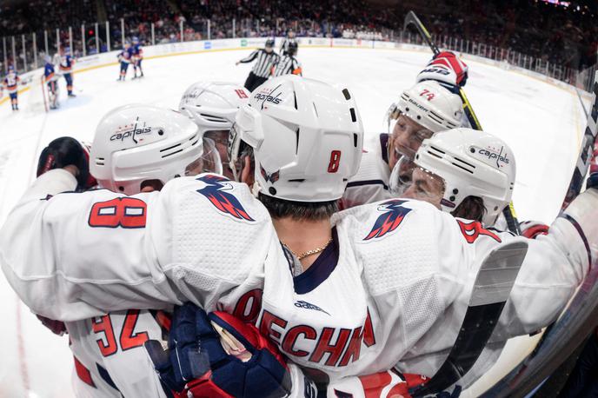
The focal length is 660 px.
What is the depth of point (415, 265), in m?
1.191
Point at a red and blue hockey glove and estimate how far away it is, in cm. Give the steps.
Location: (66, 158)
Edges: (44, 148), (96, 182)
Apparent size = sqrt((96 - 44)^2 + (182 - 148)^2) = 62 px
Real size ≈ 15.8 cm
Distance = focal length * real size / apparent size = 660 * 15.8 / 62 = 168.2 cm
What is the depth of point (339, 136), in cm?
128.1
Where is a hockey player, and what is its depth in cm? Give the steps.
Location: (408, 129)
Edges: (348, 207), (461, 63)
Apparent size = sqrt((461 - 348)^2 + (207 - 63)^2) = 183 px
Real size ≈ 62.4 cm
Distance = focal length * real size / apparent size = 660 * 62.4 / 183 = 225.0 cm
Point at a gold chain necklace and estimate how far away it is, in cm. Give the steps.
Location: (309, 251)
Edges: (293, 254), (331, 241)
Apparent size = sqrt((331 - 293)^2 + (254 - 241)^2) = 40 px
Real size ≈ 7.9 cm
Distance = focal length * real size / apparent size = 660 * 7.9 / 40 = 130.3 cm
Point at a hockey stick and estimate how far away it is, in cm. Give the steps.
Location: (466, 109)
Edges: (412, 11), (520, 234)
Apparent size = sqrt((520 - 412)^2 + (234 - 11)^2) = 248 px
Real size ≈ 93.0 cm
Distance = focal length * real size / apparent size = 660 * 93.0 / 248 = 247.5 cm
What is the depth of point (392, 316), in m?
1.226
